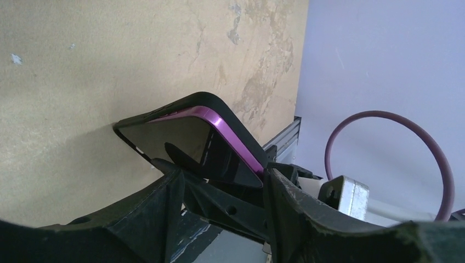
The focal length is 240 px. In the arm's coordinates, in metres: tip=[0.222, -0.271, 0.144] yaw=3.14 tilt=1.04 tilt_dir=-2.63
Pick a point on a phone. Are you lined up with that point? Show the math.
Phone: at (192, 134)
Where the gripper would land, going straight down: (102, 127)
Offset right in the image ≈ -0.001 m
Offset up in the image ≈ 0.021 m, after correcting for the viewing angle (in raw pixels, the point is below the landing spot)
Image right, in the arm's axes = (cos(yaw), sin(yaw)) = (cos(3.14), sin(3.14)) = (-1.000, 0.002)
Image up, in the arm's axes = (-sin(yaw), cos(yaw)) = (-0.002, -1.000)
Move = offset right × image right + offset up × image up = -0.001 × (-1.000, 0.002) + 0.021 × (-0.002, -1.000) = (0.001, -0.021) m
New position = tip + move = (0.222, -0.271) + (0.001, -0.021) = (0.223, -0.292) m
Length of the move = √(0.001² + (-0.021)²) = 0.021 m
Lined up (within 0.02 m)? 0.021 ≥ 0.02, so no
